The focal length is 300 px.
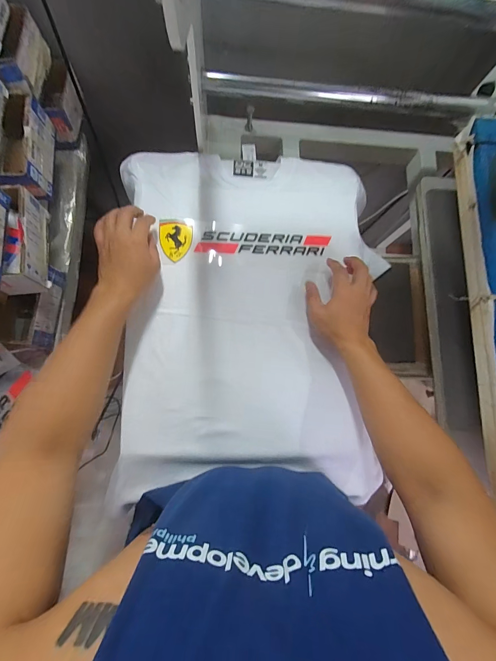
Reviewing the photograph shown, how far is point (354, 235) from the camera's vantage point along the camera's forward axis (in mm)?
560

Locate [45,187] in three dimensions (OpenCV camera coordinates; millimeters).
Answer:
(-379, -267, 554)

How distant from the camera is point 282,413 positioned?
1.643 feet

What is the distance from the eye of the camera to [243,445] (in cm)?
49.0

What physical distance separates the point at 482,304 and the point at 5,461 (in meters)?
0.63

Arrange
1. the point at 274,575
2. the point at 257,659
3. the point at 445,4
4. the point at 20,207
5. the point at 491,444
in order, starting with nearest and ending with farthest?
the point at 257,659, the point at 274,575, the point at 491,444, the point at 20,207, the point at 445,4

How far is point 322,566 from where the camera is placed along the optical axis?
0.22 meters

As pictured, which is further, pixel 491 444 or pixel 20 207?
pixel 20 207

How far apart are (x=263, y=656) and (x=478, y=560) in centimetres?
19.5

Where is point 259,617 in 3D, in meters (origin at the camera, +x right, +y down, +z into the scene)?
(0.007, 0.174, 0.180)

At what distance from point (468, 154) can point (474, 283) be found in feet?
0.70

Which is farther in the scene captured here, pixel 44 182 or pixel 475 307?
pixel 44 182

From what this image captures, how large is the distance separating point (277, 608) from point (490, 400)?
43.4cm

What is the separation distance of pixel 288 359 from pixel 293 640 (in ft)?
1.21

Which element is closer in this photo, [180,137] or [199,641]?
[199,641]

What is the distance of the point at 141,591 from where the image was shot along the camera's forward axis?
0.20 metres

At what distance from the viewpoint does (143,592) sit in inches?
7.64

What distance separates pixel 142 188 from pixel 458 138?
55.2 cm

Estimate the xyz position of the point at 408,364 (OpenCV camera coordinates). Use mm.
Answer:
(349, 73, 645)

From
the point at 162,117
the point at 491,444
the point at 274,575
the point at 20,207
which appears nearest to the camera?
the point at 274,575

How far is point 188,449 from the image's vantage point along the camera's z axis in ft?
1.56

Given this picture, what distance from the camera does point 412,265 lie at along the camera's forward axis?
0.67 meters

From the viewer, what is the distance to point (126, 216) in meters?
0.45
